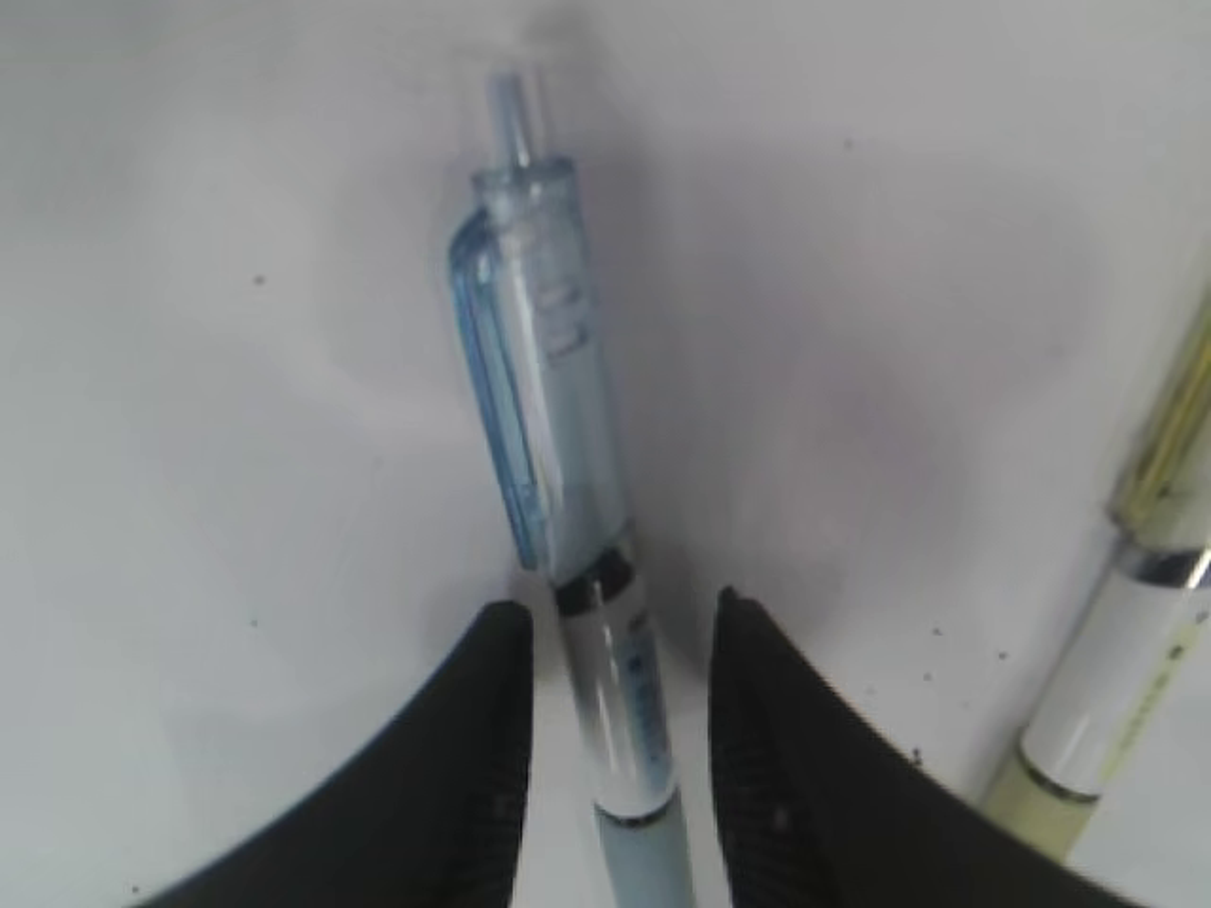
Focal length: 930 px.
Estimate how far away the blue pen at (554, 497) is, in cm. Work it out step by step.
Actual size ≈ 1.4 cm
Edges: (505, 506), (623, 485)
Size in the image = √((623 − 505)² + (506 − 485)²) = 120 px
Depth = focal length × actual size / size in the image = 930 × 1.4 / 120 = 10.8 cm
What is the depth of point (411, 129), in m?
0.10
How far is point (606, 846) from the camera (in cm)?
13.0
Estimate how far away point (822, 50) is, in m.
0.10
